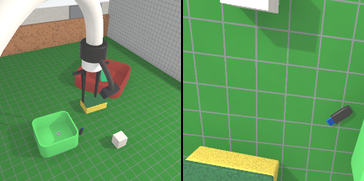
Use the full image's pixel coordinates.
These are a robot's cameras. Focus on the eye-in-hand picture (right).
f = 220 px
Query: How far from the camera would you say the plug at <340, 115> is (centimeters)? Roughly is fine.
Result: 23 cm
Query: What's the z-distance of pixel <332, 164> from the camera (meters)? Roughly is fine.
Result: 0.26 m
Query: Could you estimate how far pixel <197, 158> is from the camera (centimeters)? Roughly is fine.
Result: 26 cm
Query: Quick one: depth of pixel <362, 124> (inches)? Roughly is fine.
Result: 9 in
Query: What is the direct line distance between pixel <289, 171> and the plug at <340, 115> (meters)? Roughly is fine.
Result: 0.10 m
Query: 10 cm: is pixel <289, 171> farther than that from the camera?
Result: yes
